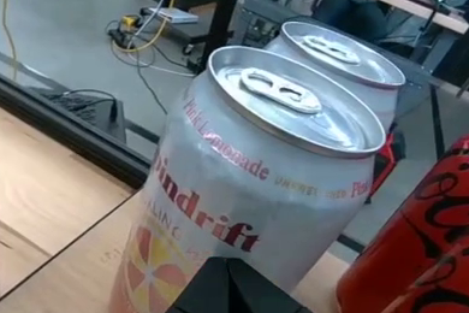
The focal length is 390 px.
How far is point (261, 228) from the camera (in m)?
0.104
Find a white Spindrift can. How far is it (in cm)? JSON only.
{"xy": [250, 195], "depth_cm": 10.0}
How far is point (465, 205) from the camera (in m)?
0.148
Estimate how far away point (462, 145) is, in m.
0.157
